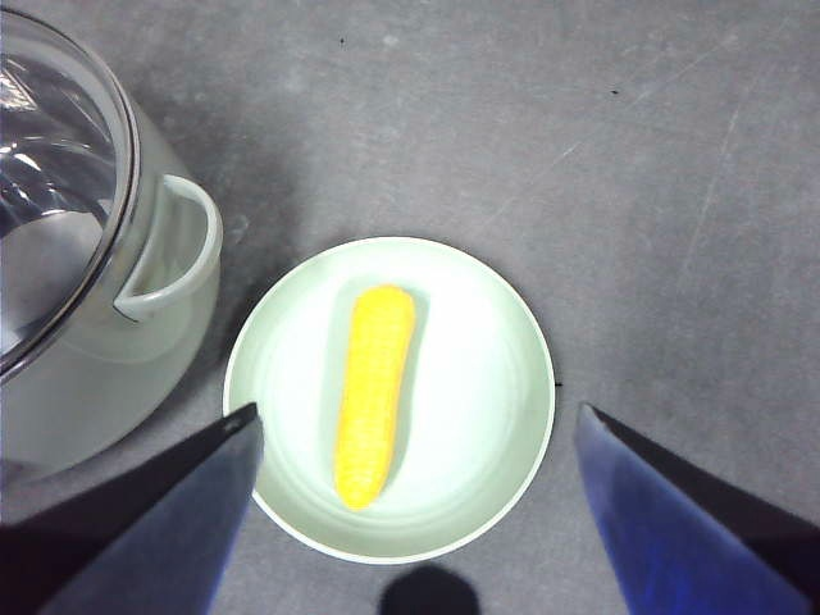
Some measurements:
[request] To drag the corn @ 382,320 across to the lid @ 64,115, does it go up or down in the image?
[reply] up
[request] Taking the lid @ 64,115 as reference, does the corn @ 382,320 lie to the right or left of it in the picture?
[reply] right
[request] When the pale green plate @ 477,409 is moved to the lid @ 64,115, does it go right or left in the photo?
[reply] left
[request] Is the corn @ 382,320 narrow enough for a parallel gripper with a 0.5 inches stroke? Return a boolean.
[reply] False
